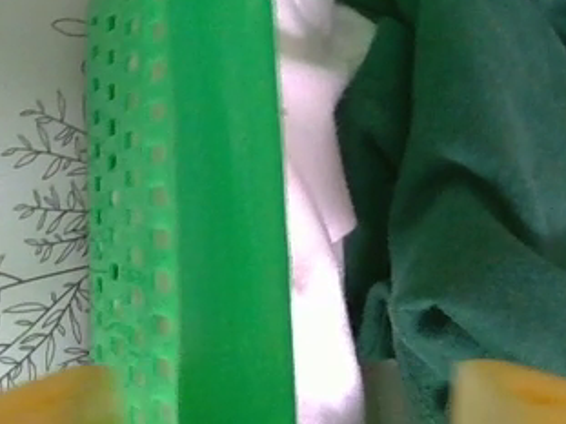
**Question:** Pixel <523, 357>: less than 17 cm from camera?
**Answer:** yes

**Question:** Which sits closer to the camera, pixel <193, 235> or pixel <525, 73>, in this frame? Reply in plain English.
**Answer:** Should be pixel <193, 235>.

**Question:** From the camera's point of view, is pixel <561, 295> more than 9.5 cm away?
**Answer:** yes

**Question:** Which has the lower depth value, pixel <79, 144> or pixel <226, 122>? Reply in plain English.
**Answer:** Pixel <226, 122> is closer.

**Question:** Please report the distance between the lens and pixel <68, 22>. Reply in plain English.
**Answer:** The camera is 17.1 cm from pixel <68, 22>.

